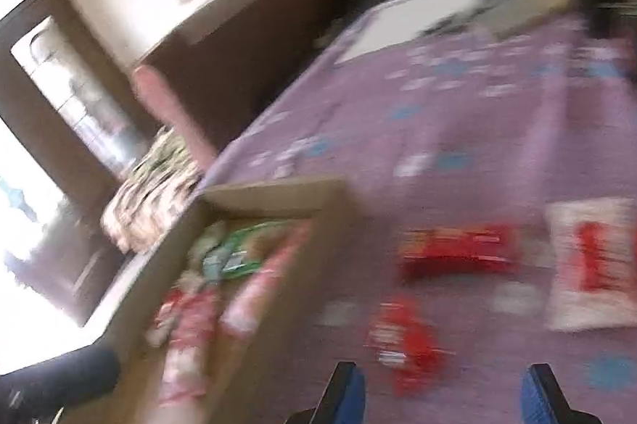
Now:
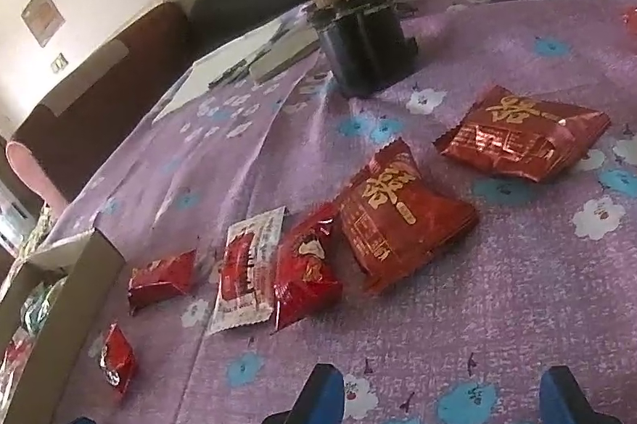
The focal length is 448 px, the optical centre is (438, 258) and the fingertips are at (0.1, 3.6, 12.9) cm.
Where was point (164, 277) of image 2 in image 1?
[478, 252]
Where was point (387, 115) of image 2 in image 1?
out of view
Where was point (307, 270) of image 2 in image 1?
out of view
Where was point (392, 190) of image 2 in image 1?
out of view
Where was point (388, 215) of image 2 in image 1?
out of view
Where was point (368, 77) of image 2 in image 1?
out of view
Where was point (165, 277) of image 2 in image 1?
[480, 252]
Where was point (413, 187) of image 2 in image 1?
out of view
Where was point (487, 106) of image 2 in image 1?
out of view
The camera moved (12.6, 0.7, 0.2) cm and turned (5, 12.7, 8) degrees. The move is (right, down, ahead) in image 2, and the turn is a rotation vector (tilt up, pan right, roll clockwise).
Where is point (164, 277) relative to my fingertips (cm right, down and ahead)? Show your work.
Same point in image 1: (478, 252)
Lens distortion: too large to triangulate
Estimated depth ≈ 22.4 cm
Right of the camera ≈ -15.8 cm
Down from the camera ≈ 1.1 cm
From the fingertips = (right, down, depth) − fingertips = (-15.8, 1.1, 22.4) − (0.1, 3.6, 12.9) = (-15.9, -2.5, 9.5) cm
Would closing now pinch that exact spot? no
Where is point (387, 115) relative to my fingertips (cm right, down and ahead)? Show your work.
Same point in image 1: out of view, so can't triangulate
Estimated depth ≈ 26.5 cm
Right of the camera ≈ -3.1 cm
Down from the camera ≈ -8.8 cm
From the fingertips = (right, down, depth) − fingertips = (-3.1, -8.8, 26.5) − (0.1, 3.6, 12.9) = (-3.2, -12.4, 13.6) cm
Would closing now pinch that exact spot? no
